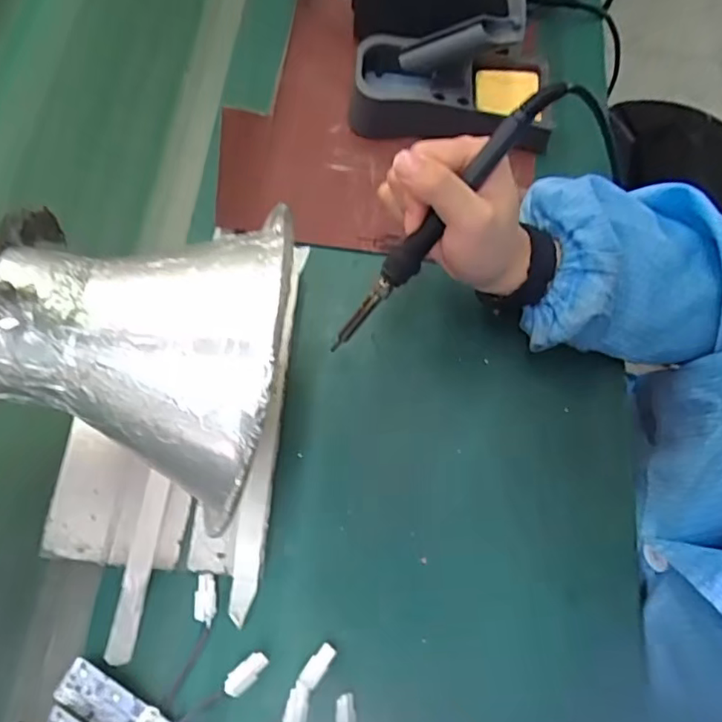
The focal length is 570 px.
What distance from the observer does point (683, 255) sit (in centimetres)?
39.3

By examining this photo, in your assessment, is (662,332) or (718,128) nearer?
(662,332)

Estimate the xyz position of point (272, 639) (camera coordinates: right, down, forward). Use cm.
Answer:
(-5.4, 17.3, 35.4)

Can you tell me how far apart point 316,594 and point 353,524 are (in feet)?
0.169

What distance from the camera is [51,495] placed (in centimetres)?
37.9

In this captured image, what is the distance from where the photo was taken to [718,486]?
344 mm

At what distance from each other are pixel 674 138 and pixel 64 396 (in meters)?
0.960

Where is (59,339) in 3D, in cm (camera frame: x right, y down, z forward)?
(-13.2, -1.0, 25.2)

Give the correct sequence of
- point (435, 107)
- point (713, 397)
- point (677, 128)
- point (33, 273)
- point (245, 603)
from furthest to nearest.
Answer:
point (677, 128) > point (435, 107) > point (713, 397) > point (245, 603) > point (33, 273)

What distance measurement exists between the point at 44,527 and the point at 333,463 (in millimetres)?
195

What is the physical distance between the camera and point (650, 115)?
0.892 meters

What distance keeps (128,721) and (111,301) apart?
0.241 meters

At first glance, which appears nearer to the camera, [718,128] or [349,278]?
[349,278]

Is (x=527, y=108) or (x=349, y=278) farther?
(x=349, y=278)

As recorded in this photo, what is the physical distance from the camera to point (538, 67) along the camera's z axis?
0.502 metres

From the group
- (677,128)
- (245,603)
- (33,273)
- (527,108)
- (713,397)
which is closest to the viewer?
(33,273)

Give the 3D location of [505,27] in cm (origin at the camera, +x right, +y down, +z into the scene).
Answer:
(10.9, -25.1, 43.1)

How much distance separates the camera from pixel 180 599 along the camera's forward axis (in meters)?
0.359

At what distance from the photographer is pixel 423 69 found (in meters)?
0.468

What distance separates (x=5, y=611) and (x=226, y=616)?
14.4 cm

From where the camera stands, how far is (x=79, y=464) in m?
0.378

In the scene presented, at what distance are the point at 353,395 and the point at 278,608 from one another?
5.91 inches

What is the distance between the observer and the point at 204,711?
33.1 centimetres
